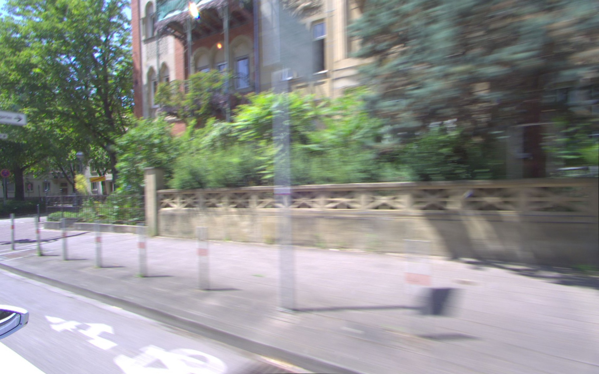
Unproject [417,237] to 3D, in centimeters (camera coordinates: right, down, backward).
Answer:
(227, 83, -593)

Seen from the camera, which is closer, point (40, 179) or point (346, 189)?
point (346, 189)

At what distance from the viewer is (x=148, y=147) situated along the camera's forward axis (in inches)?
390

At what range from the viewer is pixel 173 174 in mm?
10154

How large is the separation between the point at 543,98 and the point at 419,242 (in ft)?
11.1

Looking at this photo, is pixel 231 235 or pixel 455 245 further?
pixel 231 235

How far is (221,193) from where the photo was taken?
825 cm

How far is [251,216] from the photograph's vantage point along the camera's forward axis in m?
7.77

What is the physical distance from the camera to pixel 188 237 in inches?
346

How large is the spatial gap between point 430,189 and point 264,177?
4227 mm

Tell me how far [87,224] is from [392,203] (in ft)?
35.5

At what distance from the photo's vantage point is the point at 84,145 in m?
34.1

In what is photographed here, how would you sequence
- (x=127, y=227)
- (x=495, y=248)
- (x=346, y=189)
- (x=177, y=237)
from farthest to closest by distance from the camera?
(x=127, y=227) → (x=177, y=237) → (x=346, y=189) → (x=495, y=248)

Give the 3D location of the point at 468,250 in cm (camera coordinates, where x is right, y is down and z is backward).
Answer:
(305, 100, -556)

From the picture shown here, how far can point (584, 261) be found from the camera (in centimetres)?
483

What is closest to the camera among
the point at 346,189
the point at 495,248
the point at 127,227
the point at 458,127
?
the point at 495,248

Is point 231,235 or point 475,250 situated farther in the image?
point 231,235

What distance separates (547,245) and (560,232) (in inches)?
10.7

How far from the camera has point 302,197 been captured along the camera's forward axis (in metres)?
7.15

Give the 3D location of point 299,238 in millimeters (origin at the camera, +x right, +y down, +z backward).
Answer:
(-21, 1038, -7155)

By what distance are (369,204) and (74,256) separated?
682 centimetres

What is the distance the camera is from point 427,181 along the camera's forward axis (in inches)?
243

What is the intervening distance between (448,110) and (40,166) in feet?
153
